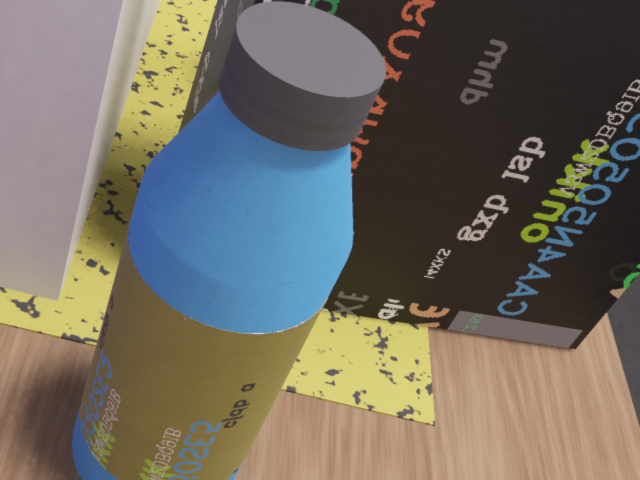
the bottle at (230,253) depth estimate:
18 cm.
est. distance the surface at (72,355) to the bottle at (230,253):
12 cm.
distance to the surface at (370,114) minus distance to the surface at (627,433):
-7 cm.
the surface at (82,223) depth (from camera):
30 cm.
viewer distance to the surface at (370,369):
31 cm.
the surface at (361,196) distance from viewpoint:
29 cm.
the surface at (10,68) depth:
23 cm.
